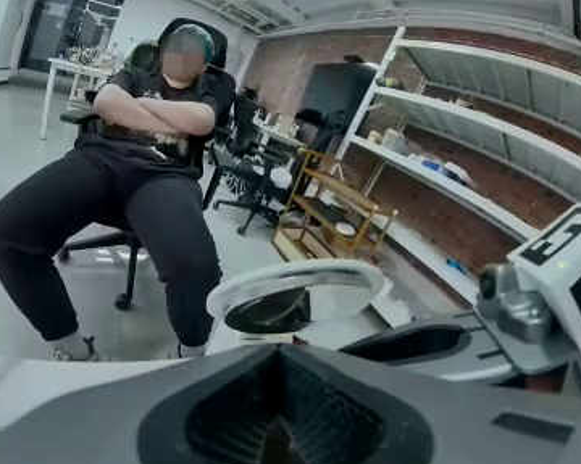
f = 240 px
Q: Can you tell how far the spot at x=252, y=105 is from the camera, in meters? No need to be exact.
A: Depth: 2.55m.
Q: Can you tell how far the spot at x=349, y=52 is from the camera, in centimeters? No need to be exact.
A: The spot at x=349, y=52 sits about 270cm away.
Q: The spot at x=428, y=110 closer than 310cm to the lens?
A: Yes.
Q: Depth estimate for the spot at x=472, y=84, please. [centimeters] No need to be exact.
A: Around 147cm.
